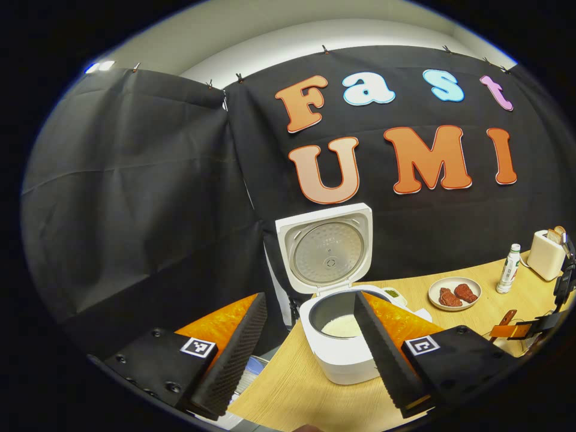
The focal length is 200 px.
Input: Do you think the spot at pixel (257,300) or the spot at pixel (152,167) is closer to the camera?
A) the spot at pixel (257,300)
B) the spot at pixel (152,167)
Output: A
Input: How far does the spot at pixel (440,253) lie from the point of view of this shot?
A) 6.3 inches
B) 24.3 inches
C) 47.8 inches
D) 12.4 inches
Output: B
Input: depth from camera for the spot at pixel (225,104)
A) 24.7 inches
B) 38.8 inches
Output: B
Input: What's nearer the camera in this picture, the spot at pixel (192,282) or the spot at pixel (225,227)?
A) the spot at pixel (192,282)
B) the spot at pixel (225,227)
Output: A
